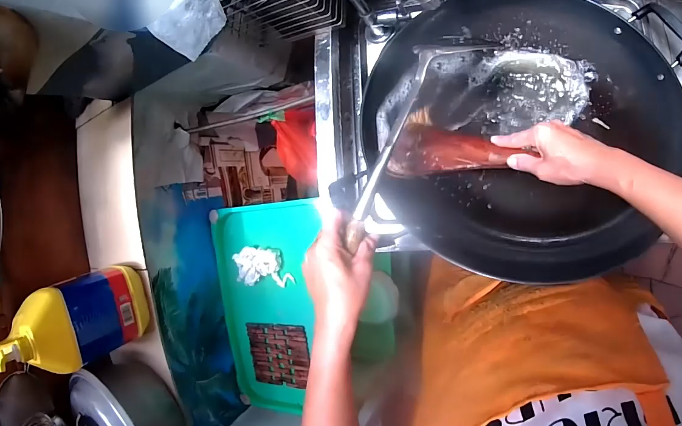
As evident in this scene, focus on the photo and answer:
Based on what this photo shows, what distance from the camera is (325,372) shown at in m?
0.36

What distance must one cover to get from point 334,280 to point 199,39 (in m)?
0.33

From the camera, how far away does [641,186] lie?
10.66 inches

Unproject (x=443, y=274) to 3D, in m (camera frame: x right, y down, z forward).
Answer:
(0.199, 0.119, 0.699)

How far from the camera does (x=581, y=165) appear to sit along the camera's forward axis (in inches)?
12.86

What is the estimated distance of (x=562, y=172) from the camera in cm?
34.3

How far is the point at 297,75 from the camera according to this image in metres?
0.74

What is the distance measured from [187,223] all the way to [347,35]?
1.577ft

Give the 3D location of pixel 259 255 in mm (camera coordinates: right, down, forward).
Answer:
(-170, 82, 754)

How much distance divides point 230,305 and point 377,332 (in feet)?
1.38

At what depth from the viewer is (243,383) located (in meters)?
0.82

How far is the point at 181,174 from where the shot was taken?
739 mm

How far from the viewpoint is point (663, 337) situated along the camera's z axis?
253mm

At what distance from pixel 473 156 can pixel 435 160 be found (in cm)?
5.2

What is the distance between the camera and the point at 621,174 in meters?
0.29

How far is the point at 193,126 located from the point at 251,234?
11.11 inches

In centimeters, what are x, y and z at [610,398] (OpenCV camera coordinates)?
(15.7, 10.7, 15.8)

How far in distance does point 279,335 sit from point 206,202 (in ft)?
1.11
